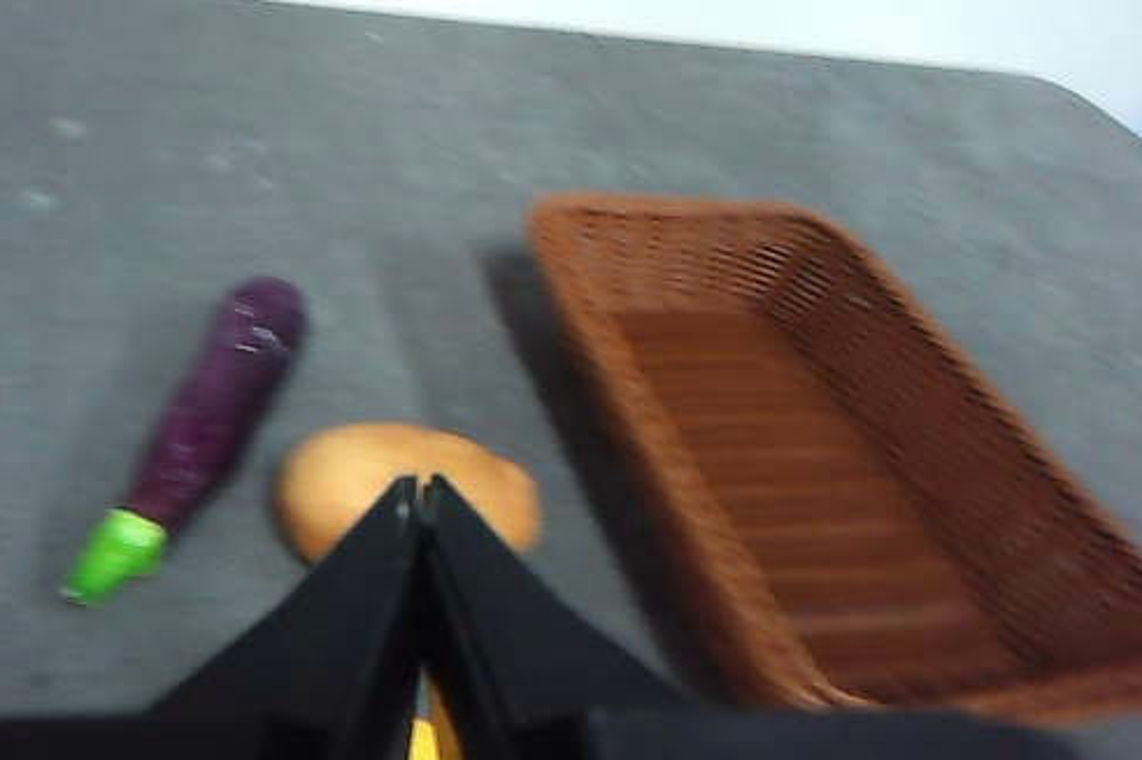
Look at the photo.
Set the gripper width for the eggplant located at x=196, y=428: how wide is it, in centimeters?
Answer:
Something like 3.3 centimeters.
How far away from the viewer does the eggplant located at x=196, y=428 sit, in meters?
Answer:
0.387 meters.
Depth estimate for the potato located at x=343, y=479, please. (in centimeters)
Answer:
I'd say 36.3 centimeters.
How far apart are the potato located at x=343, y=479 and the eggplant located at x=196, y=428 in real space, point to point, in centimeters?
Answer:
It comes to 6.2 centimeters.
